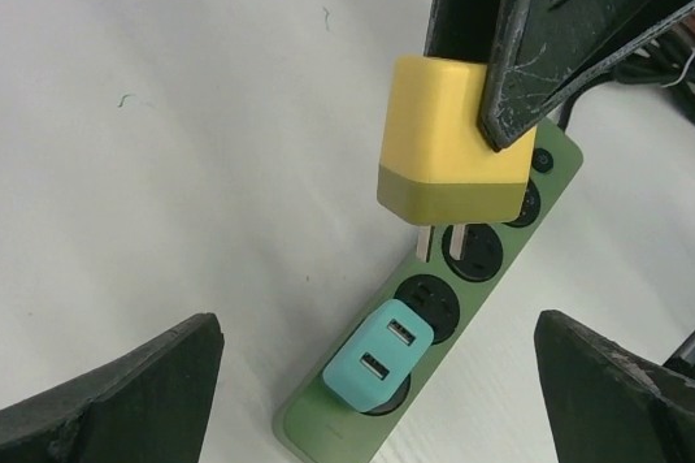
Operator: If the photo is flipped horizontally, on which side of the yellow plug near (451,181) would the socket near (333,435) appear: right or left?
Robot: right
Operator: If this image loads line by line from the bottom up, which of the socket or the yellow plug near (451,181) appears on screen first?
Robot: the socket
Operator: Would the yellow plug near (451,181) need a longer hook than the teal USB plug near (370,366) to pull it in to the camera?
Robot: no
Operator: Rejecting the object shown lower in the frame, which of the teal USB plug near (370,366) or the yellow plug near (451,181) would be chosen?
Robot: the yellow plug
